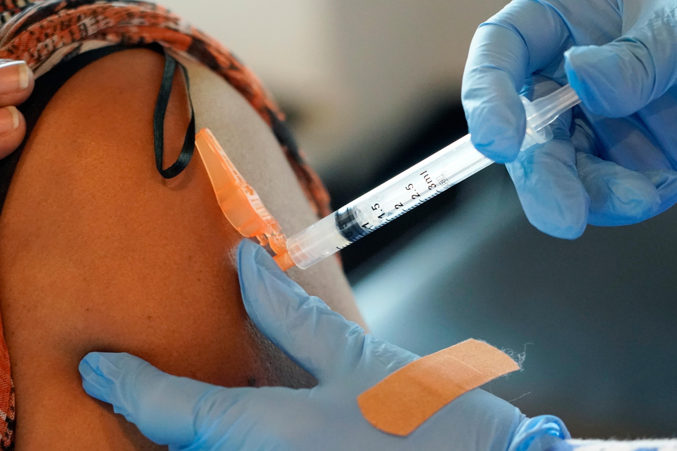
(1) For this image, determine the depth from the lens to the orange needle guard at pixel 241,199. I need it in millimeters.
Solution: approx. 167 millimeters
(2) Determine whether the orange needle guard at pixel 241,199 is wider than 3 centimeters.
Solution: no
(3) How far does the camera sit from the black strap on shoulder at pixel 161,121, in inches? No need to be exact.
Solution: approx. 7 inches
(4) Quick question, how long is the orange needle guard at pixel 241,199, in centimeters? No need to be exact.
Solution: approx. 5 centimeters
